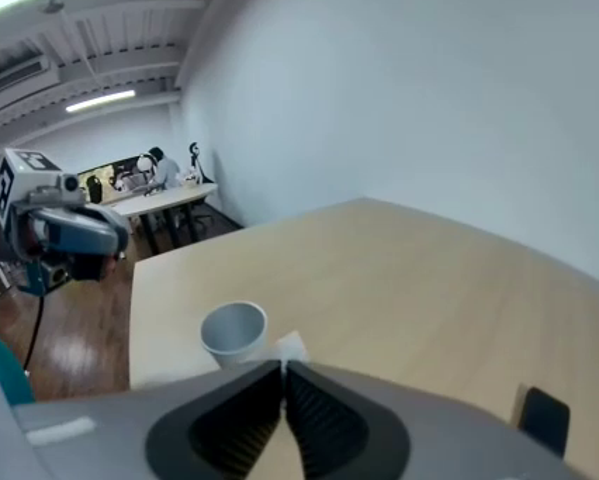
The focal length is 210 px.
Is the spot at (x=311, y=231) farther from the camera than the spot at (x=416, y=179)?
no
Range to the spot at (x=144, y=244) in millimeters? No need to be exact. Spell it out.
two thousand eight hundred sixty-five millimetres
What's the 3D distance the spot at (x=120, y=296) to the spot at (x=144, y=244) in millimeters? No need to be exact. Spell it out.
one thousand five hundred thirty-three millimetres
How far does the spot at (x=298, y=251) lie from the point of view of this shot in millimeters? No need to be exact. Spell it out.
five hundred forty-three millimetres
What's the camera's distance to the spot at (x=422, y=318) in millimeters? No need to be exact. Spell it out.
three hundred three millimetres
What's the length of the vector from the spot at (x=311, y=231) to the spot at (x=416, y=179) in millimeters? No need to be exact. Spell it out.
five hundred twenty-one millimetres
